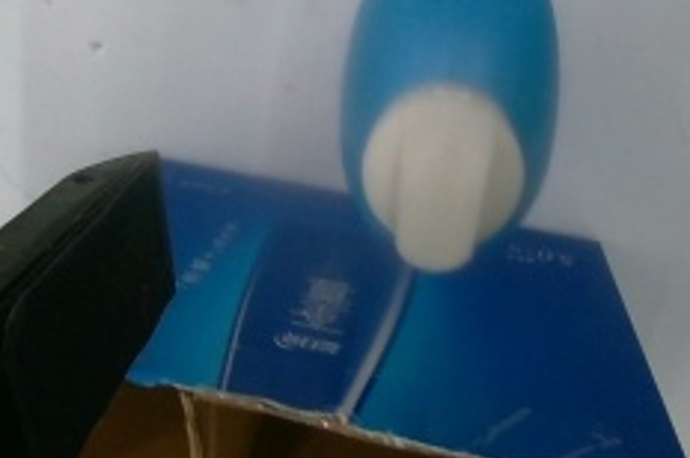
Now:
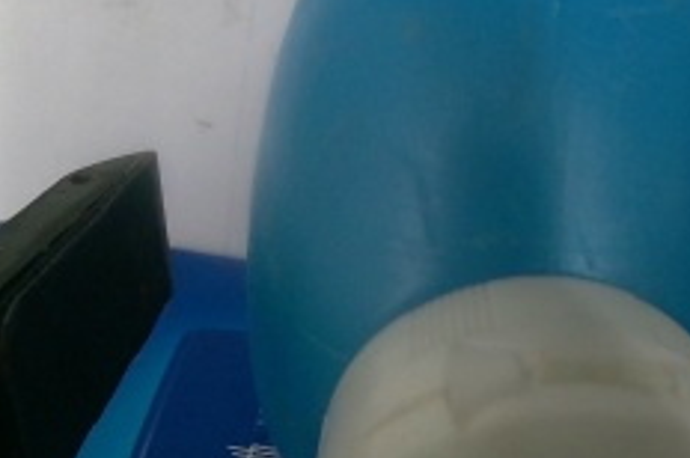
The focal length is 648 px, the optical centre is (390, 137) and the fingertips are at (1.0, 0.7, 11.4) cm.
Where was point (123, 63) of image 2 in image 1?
[236, 43]
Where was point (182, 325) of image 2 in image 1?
[269, 222]
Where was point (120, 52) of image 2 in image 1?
[235, 35]
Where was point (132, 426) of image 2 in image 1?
[236, 285]
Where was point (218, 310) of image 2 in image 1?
[295, 215]
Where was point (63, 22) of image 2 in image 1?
[198, 14]
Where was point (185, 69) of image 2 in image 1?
[279, 48]
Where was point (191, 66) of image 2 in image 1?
[283, 46]
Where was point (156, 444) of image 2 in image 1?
[255, 293]
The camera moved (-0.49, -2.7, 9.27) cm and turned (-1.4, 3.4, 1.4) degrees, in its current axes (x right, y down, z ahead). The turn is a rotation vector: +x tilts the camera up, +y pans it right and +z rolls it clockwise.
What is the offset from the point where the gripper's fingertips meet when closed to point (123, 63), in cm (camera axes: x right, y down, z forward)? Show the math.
In image 1: (236, 43)
Lens distortion: small
Corrected for the turn = (236, 43) rotated by (1.4, -3.4, -1.4) degrees = (192, 29)
Disparity in x = 192 − 123 = 69 px
Pixels from centre = 192 − 390 = -198 px
Depth = (focal length × move right − pixels from centre × move ahead) / disparity = (648 × (-0.49) − (-198) × 9.27) / 69 = (-317.52 − (-1835.46)) / 69 = 1517.94 / 69 = 22.0 cm
Right of the camera = (x − centre x) × depth / focal length = (123 − 390) × 22.0 / 648 = -9.1 cm
Down from the camera = (y − centre y) × depth / focal length = (63 − 137) × 22.0 / 648 = -2.5 cm
From the fingertips = (right, down, depth) − fingertips = (-9.1, -2.5, 22.0) − (1.0, 0.7, 11.4) = (-10.1, -3.2, 10.6) cm
Would the fingertips close on that exact spot? no
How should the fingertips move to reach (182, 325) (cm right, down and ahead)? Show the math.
In image 1: (269, 222)
Lens distortion: small
Corrected for the turn = (269, 222) rotated by (1.4, -3.4, -1.4) degrees = (231, 210)
Disparity in y = 210 − 325 = -115 px
Pixels from centre = 210 − 137 = 73 px
Depth = (focal length × move down − pixels from centre × move ahead) / disparity = (648 × (-2.7) − 73 × 9.27) / (-115) = (-1749.6 − 676.71) / (-115) = -2426.31 / (-115) = 21.1 cm
Right of the camera = (x − centre x) × depth / focal length = (182 − 390) × 21.1 / 648 = -6.8 cm
Down from the camera = (y − centre y) × depth / focal length = (325 − 137) × 21.1 / 648 = 6.1 cm
From the fingertips = (right, down, depth) − fingertips = (-6.8, 6.1, 21.1) − (1.0, 0.7, 11.4) = (-7.8, 5.4, 9.7) cm
Would the fingertips close on that exact spot? no
